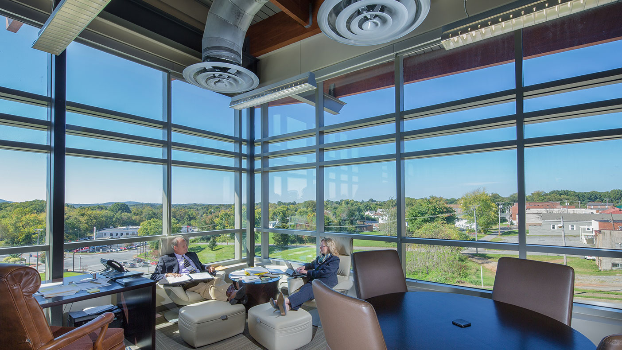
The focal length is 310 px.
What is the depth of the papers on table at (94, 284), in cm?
306.4
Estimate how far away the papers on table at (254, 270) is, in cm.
437.9
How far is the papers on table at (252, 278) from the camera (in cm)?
397.3
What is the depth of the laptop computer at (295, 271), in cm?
433.6
